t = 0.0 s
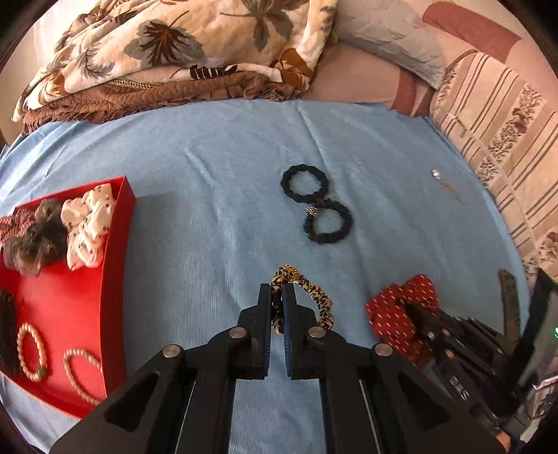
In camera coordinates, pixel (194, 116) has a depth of 30.5 centimetres.
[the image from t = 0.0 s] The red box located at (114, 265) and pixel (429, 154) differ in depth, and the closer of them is the red box located at (114, 265).
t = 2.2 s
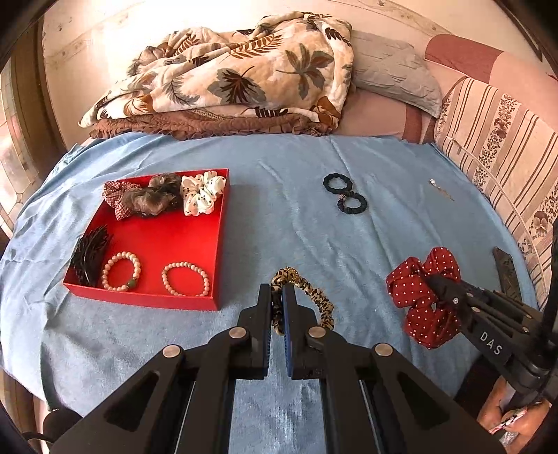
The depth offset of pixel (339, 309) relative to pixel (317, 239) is -7.5 centimetres.
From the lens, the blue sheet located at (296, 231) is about 31.5 centimetres away.
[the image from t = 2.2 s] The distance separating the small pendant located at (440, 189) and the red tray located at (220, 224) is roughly 51.8 centimetres.
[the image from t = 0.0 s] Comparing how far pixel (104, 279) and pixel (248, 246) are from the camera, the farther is pixel (248, 246).
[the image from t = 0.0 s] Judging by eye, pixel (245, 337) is 7.4 centimetres from the camera.
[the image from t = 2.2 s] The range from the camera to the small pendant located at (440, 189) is 41.6 centimetres.
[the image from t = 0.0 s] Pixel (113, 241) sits 15.1 centimetres from the camera.
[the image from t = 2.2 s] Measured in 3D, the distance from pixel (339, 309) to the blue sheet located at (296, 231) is 13.2 centimetres.
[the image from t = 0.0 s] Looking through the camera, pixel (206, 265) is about 18.4 centimetres away.
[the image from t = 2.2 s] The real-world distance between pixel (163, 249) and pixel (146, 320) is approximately 10.5 centimetres.
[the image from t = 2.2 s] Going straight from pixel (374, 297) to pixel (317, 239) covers 11.6 centimetres.
